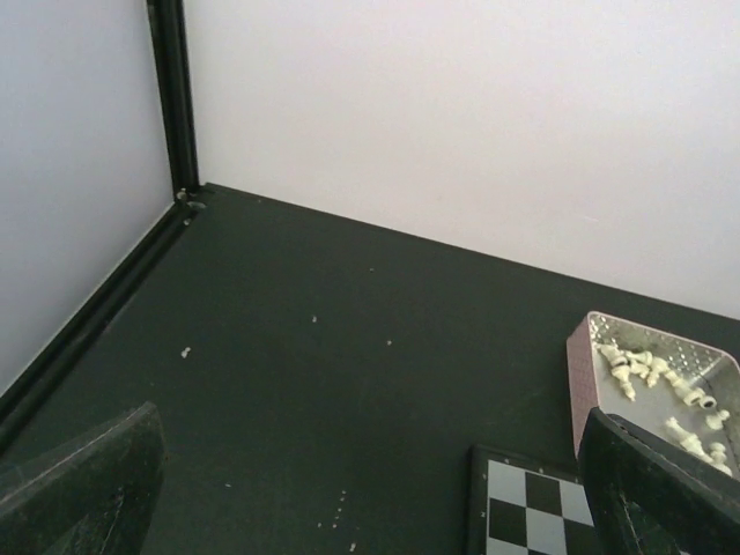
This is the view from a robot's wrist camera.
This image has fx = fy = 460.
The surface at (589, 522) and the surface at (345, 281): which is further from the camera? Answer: surface at (345, 281)
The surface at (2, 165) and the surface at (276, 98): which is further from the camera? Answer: surface at (276, 98)
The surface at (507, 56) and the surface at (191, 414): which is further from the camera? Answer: surface at (507, 56)
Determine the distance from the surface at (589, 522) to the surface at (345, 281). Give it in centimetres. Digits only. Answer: 34.3
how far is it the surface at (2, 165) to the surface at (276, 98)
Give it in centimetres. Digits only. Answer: 30.4
